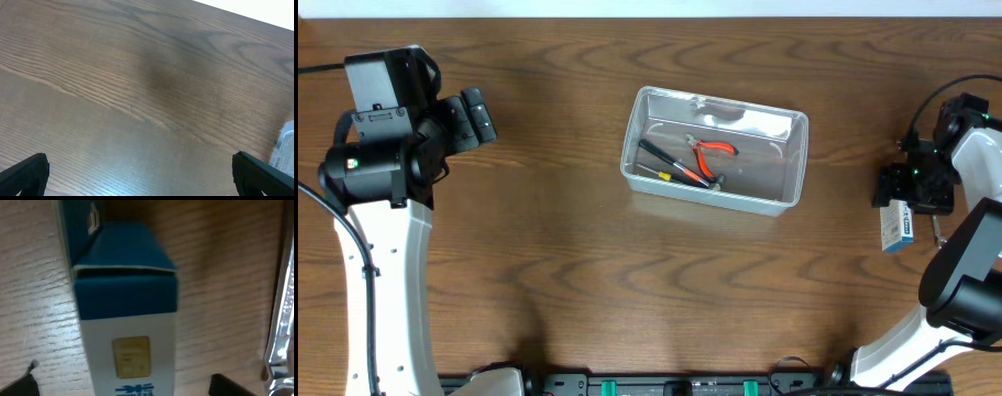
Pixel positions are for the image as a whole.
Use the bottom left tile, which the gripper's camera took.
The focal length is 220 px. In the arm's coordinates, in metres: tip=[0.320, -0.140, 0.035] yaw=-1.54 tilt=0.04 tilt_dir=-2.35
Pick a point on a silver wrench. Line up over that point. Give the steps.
Silver wrench: at (289, 307)
Spot straight below the gripper: (120, 334)
Gap right in the image ≈ 0.094 m
Gap up in the image ≈ 0.023 m
Image right, in the arm's axes = (cos(yaw), sin(yaw)) = (cos(-1.54), sin(-1.54)) = (0.031, -1.000)
Image up, in the arm's axes = (-sin(yaw), cos(yaw)) = (1.000, 0.031)
Move = gap right × image right + gap up × image up = 0.094 × (0.031, -1.000) + 0.023 × (1.000, 0.031) = (0.026, -0.093) m
New position = tip + move = (0.320, -0.140) + (0.026, -0.093) = (0.346, -0.233) m
Length of the move = √(0.026² + (-0.093)²) = 0.097 m
Lined up before the move (within 0.02 m)? 0.097 ≥ 0.02, so no
